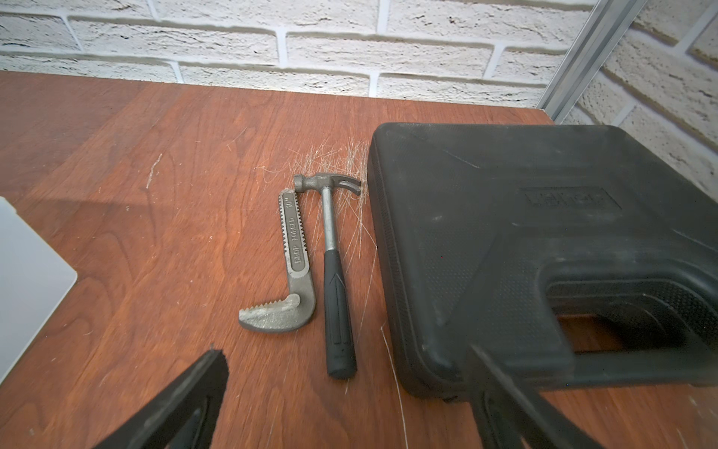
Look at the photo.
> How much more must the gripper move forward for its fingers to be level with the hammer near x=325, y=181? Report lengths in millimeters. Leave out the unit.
162
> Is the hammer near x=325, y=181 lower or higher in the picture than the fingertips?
higher
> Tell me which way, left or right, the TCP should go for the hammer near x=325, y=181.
left
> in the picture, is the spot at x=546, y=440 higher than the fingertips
no
